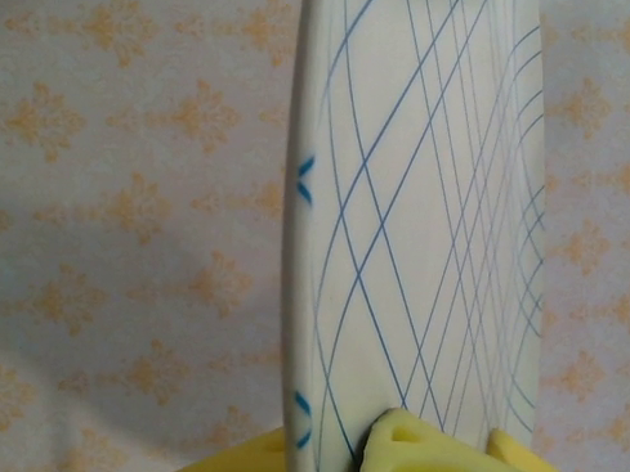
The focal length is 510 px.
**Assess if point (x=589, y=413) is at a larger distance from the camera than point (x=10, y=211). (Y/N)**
Y

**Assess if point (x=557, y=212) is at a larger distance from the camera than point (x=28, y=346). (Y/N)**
Y

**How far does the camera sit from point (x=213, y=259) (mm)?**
442

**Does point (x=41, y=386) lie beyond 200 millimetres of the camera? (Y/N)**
Y

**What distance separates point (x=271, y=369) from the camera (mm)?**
464

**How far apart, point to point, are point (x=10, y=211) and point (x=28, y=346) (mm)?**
109

